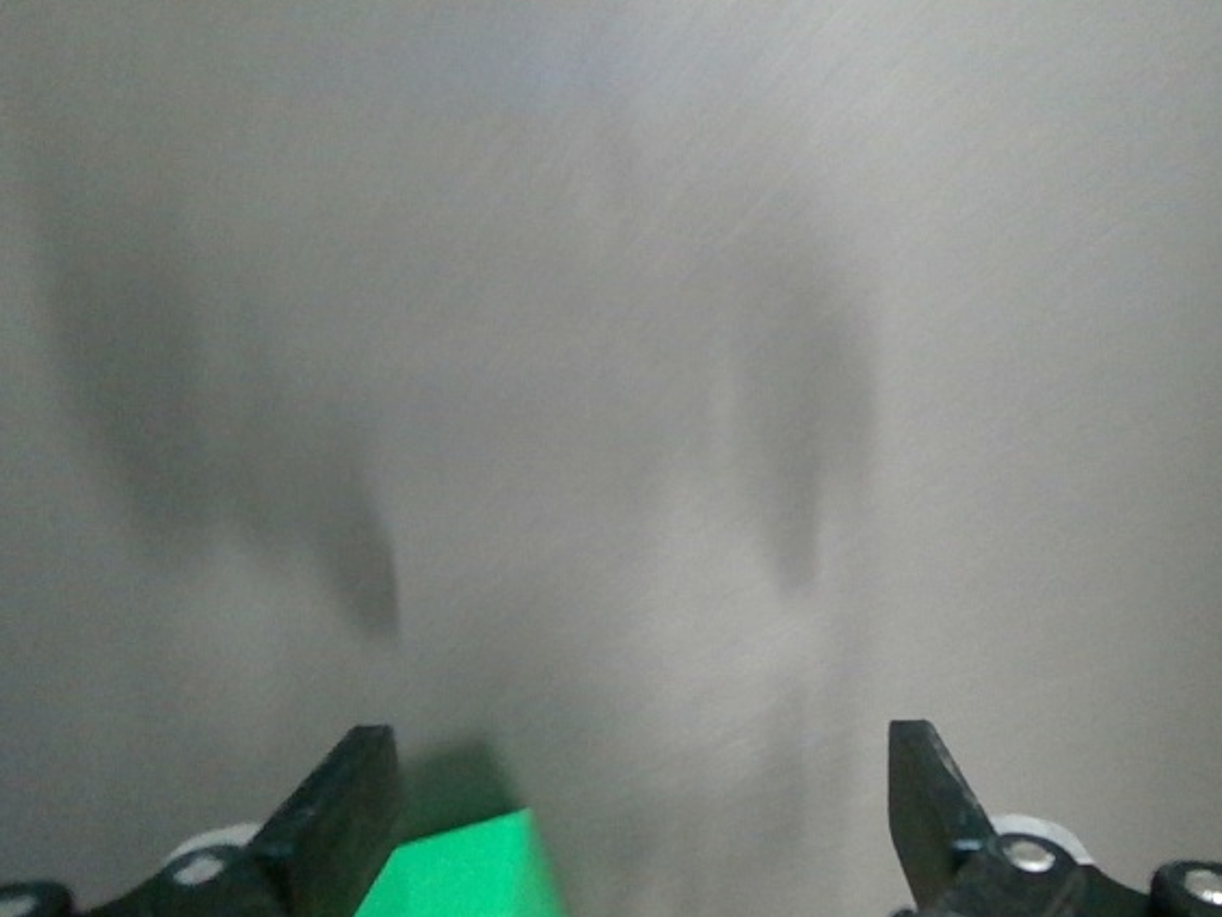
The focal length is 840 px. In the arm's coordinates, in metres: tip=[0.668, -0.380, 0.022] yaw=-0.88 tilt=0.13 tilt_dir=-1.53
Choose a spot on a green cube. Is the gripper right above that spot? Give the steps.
Green cube: pixel (457, 902)
Going straight down, the gripper lands at: (641, 719)
Gap right in the image ≈ -0.038 m
Gap up in the image ≈ -0.023 m
Image right, in the arm's axes = (cos(yaw), sin(yaw)) = (cos(-0.88), sin(-0.88)) = (0.637, -0.771)
Image up, in the arm's axes = (-sin(yaw), cos(yaw)) = (0.771, 0.637)
Move = gap right · image right + gap up · image up = -0.038 · (0.637, -0.771) + (-0.023) · (0.771, 0.637) = (-0.042, 0.015) m
Goal = tip + move = (0.668, -0.380) + (-0.042, 0.015) = (0.626, -0.365) m
Length of the move = √((-0.042)² + 0.015²) = 0.045 m
Lined up (within 0.02 m)? 0.045 ≥ 0.02, so no
